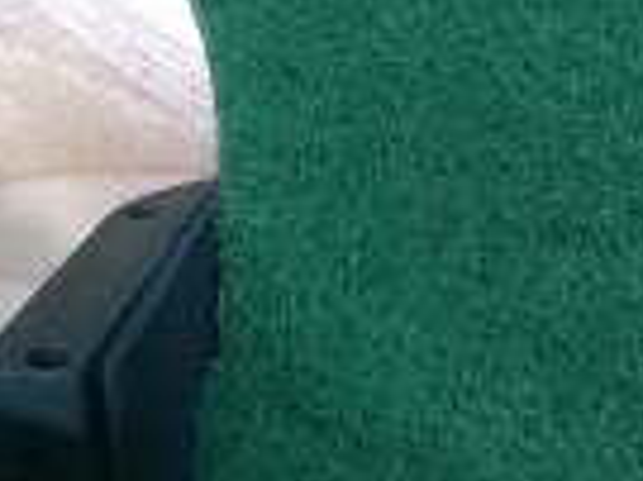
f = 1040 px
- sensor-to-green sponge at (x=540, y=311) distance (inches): 3.1
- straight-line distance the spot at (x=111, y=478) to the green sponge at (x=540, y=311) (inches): 1.3
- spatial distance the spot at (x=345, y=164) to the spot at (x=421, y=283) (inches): 0.5
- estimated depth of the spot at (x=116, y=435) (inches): 2.8
